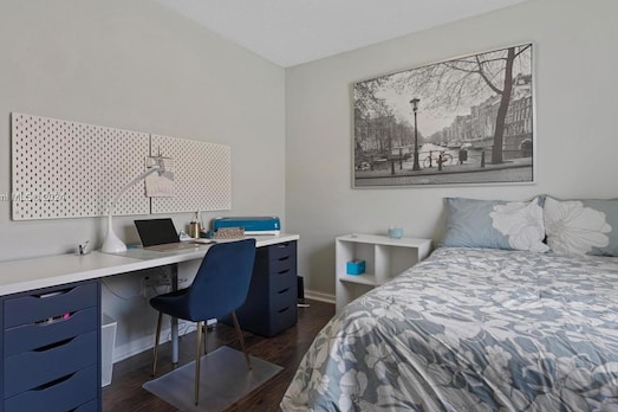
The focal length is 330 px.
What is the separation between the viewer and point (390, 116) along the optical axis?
3059 mm

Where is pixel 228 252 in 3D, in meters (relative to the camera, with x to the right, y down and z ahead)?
(-0.44, 0.25, 1.73)

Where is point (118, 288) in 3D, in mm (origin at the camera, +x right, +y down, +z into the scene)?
(-1284, 550, 2136)

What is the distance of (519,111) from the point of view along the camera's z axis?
252 centimetres

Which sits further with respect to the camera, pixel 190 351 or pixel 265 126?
pixel 265 126

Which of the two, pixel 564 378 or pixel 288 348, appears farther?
pixel 288 348

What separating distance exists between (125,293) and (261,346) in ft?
3.33

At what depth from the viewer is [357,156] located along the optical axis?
10.7ft

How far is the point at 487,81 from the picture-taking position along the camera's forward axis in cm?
262

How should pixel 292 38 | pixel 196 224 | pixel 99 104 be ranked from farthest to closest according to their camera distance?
pixel 292 38 > pixel 196 224 > pixel 99 104

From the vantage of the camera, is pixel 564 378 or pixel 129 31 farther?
pixel 129 31

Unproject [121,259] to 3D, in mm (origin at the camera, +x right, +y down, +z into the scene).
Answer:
(-988, 281, 1662)

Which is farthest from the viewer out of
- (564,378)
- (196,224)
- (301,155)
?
(301,155)

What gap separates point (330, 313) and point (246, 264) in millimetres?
1483

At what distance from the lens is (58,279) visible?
4.21ft

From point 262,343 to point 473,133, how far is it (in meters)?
2.32

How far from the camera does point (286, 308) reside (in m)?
2.65

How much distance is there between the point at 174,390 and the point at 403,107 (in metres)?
2.77

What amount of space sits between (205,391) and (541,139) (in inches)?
111

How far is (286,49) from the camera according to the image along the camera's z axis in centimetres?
320

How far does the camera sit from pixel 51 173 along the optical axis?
179cm

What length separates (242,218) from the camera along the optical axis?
9.19 feet

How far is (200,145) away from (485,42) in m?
2.46
